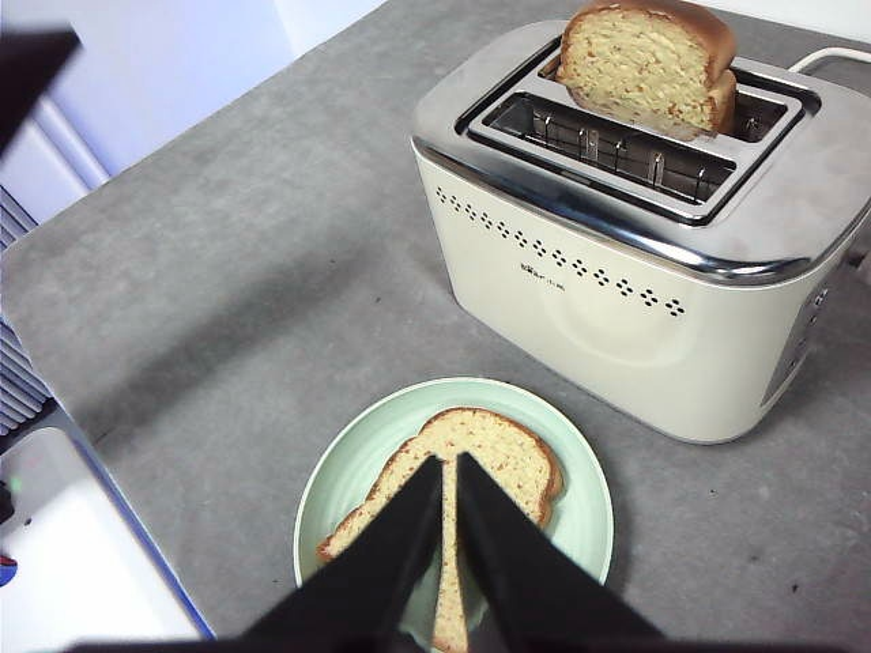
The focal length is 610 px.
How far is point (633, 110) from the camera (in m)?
0.355
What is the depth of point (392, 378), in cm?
49.0
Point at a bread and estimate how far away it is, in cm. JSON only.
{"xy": [505, 456], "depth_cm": 40.8}
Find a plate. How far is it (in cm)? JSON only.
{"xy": [587, 512], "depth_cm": 39.0}
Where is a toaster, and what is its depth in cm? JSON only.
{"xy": [613, 293], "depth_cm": 32.5}
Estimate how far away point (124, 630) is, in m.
0.418
